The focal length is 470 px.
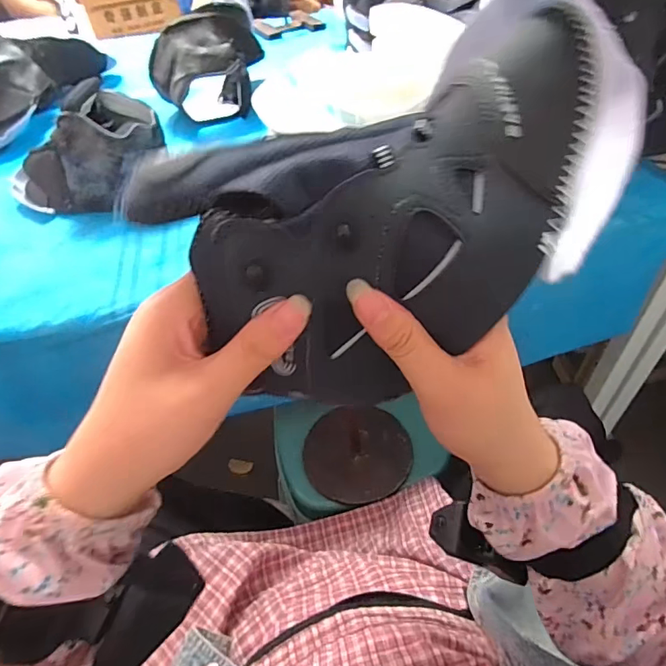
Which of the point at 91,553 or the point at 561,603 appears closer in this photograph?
the point at 91,553

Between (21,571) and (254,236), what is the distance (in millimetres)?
160

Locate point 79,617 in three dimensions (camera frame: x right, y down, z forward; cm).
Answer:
(-11.5, 12.9, 21.8)

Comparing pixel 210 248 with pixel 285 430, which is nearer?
pixel 210 248

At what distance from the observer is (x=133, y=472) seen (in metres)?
0.195

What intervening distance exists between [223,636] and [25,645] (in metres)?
0.309

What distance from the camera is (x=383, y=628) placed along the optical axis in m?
0.380

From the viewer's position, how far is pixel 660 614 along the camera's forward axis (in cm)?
24.9

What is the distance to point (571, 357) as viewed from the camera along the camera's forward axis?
1228 millimetres

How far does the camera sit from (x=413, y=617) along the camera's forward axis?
393 millimetres

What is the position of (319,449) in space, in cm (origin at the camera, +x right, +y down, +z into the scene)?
(-2.0, 18.1, 74.1)

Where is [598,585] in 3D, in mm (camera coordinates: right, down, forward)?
(146, 138, 257)

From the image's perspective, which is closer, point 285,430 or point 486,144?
point 486,144

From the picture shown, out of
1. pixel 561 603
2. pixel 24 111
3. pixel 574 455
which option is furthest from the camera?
pixel 24 111

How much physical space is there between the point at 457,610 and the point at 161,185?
0.429 meters

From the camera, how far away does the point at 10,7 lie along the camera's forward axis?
61.48 inches

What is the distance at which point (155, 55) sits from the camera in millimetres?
837

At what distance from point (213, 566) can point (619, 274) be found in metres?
0.652

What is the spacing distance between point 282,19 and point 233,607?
4.540ft

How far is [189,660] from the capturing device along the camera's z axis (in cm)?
40.9

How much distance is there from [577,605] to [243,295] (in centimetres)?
25.8

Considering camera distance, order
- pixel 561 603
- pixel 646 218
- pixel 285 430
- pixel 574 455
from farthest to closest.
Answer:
pixel 285 430 → pixel 646 218 → pixel 561 603 → pixel 574 455

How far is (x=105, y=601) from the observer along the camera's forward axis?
0.225 meters
